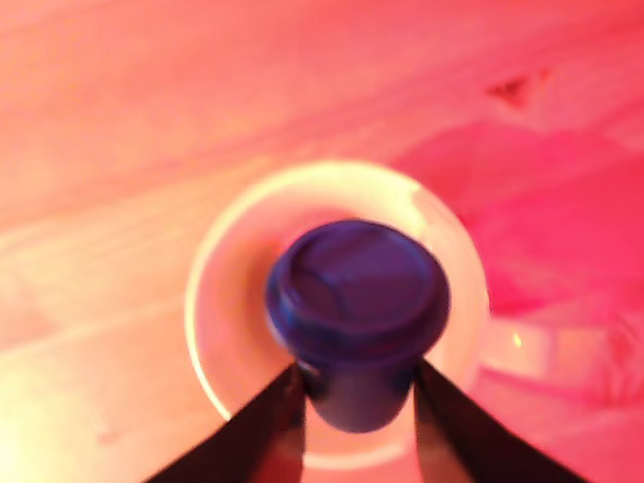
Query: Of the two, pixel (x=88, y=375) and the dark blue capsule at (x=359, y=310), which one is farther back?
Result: Pixel (x=88, y=375).
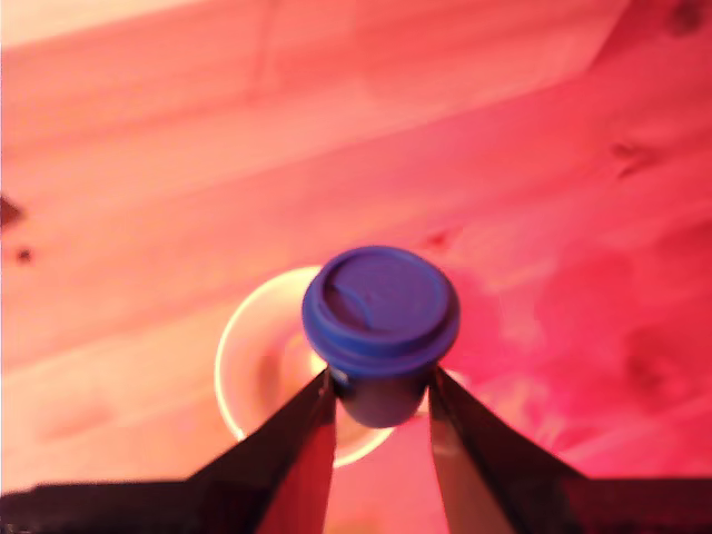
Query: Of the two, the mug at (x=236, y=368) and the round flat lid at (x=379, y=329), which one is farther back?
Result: The mug.
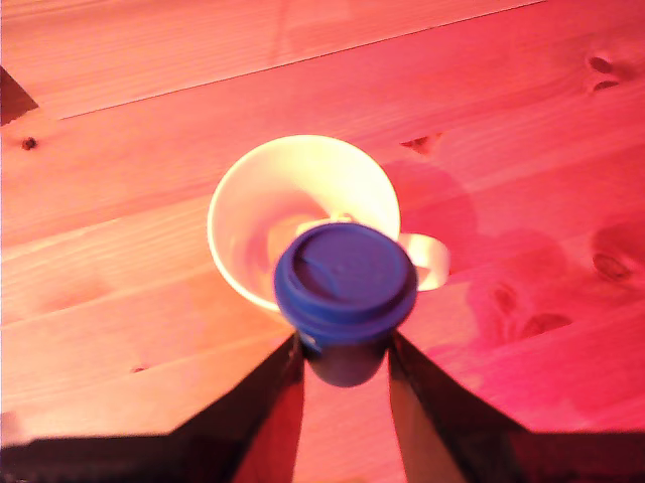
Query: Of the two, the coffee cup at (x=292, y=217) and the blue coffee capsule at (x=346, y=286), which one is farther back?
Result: The coffee cup.
